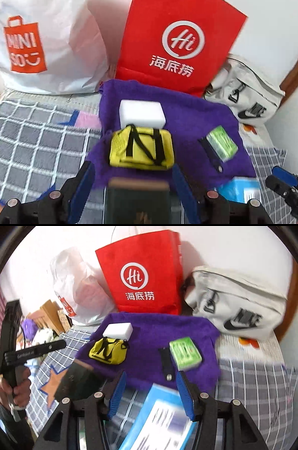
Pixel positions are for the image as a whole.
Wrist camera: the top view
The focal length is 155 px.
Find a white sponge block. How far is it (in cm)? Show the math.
Position in the image: (142, 113)
Edge pixels: (119, 114), (164, 114)
Size in pixels = 164 - 119 = 45 px
Real size ≈ 8.3 cm
Depth = focal length × real size / size in pixels = 155 × 8.3 / 45 = 28.6 cm
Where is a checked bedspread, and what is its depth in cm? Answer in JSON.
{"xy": [18, 141], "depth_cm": 21.4}
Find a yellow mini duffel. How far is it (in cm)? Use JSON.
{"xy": [141, 148], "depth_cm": 24.3}
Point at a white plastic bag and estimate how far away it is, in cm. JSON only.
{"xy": [48, 20], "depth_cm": 14.6}
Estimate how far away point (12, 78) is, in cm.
23.5
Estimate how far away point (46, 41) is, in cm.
16.9
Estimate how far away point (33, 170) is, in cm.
19.8
